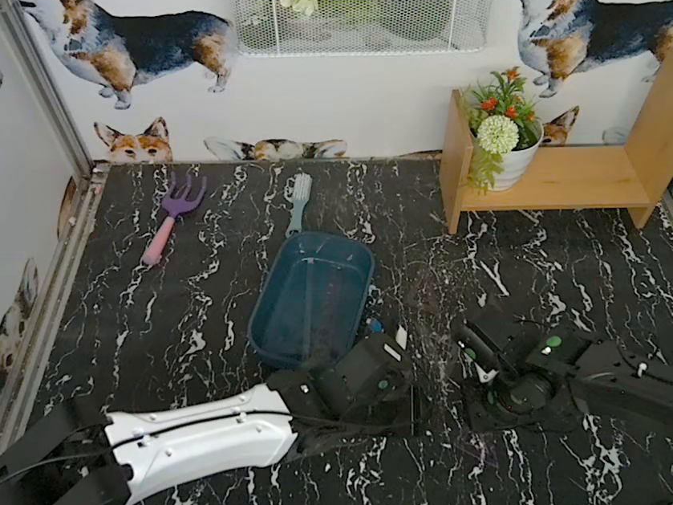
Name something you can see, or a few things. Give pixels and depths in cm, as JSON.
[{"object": "teal plastic storage box", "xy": [312, 297], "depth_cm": 102.9}, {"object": "potted flower white pot", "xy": [505, 124], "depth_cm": 96.1}, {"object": "purple pink toy fork", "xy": [176, 204], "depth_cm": 117.5}, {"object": "wooden corner shelf", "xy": [660, 126], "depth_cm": 107.6}]
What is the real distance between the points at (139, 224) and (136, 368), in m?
0.302
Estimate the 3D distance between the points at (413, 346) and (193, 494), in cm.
39.2
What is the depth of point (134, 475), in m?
0.448
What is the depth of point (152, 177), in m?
1.228
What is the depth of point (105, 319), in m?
1.010
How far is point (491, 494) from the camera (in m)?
0.829
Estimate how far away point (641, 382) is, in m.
0.549
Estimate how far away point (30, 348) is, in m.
1.031
